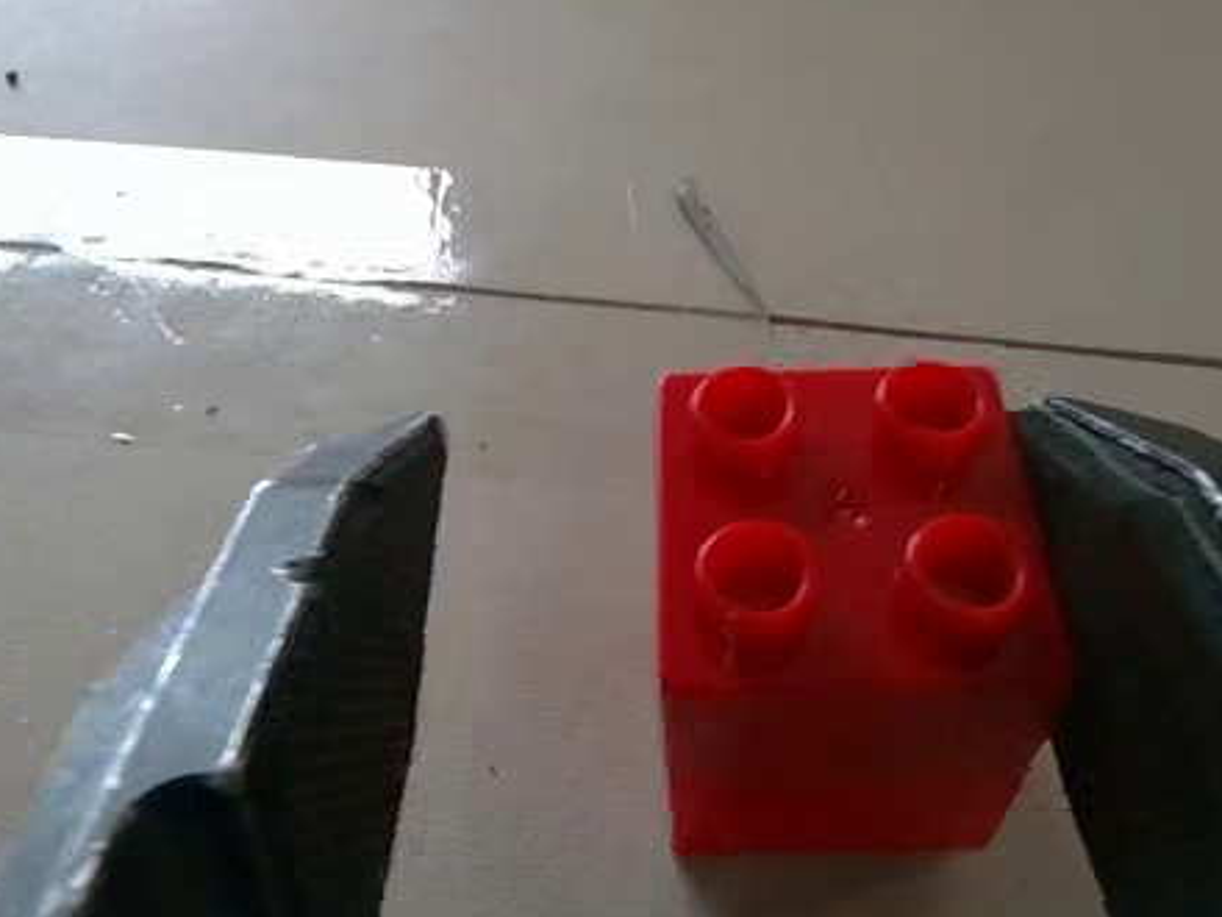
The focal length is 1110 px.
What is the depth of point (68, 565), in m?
0.13
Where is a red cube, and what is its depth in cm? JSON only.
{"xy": [859, 601], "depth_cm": 8.5}
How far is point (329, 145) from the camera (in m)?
0.18
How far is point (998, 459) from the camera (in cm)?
9.5
